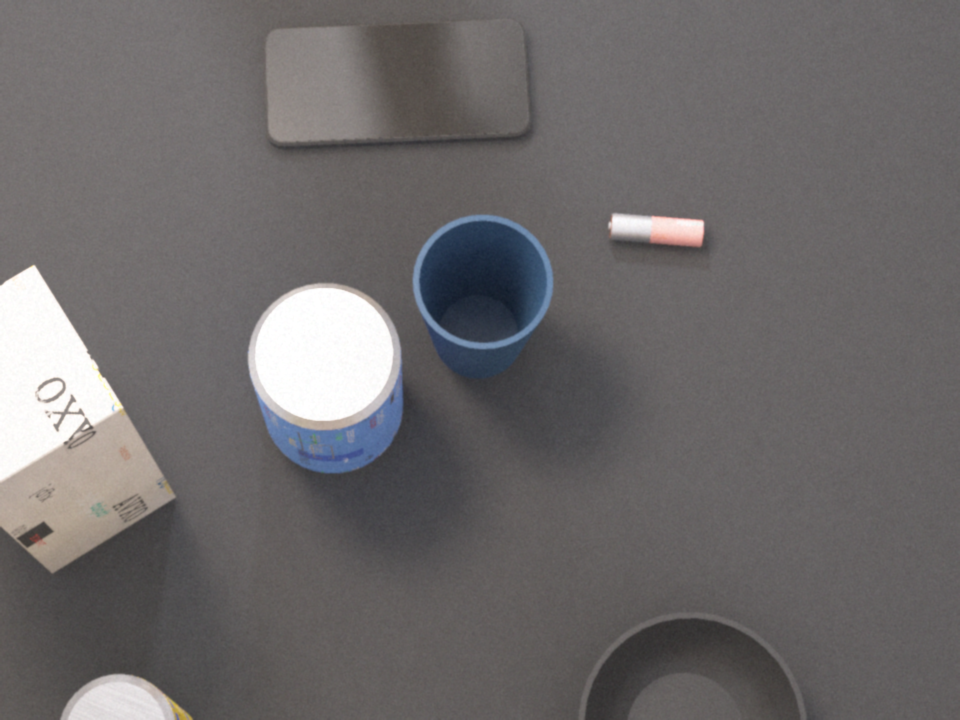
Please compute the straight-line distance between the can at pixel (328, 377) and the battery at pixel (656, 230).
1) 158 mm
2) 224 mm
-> 2
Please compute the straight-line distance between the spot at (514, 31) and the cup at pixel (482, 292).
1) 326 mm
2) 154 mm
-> 2
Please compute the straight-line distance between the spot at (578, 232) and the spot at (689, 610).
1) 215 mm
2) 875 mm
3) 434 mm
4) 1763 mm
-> 1
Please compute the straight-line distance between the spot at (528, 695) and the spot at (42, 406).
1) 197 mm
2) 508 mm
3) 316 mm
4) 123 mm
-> 3
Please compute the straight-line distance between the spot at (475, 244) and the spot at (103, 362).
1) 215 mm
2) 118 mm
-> 1
